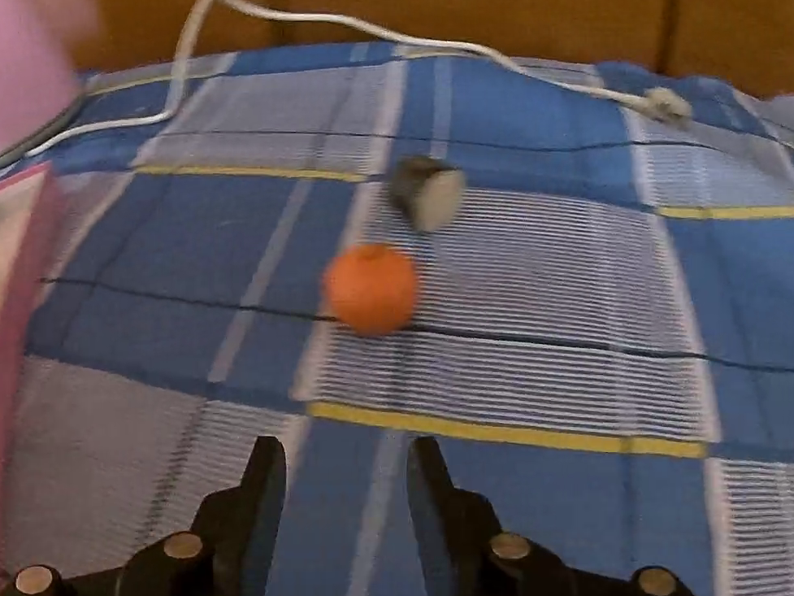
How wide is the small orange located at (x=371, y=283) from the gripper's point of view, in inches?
Somewhere near 1.5 inches.

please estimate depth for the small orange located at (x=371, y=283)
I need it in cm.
Approximately 19.7 centimeters.

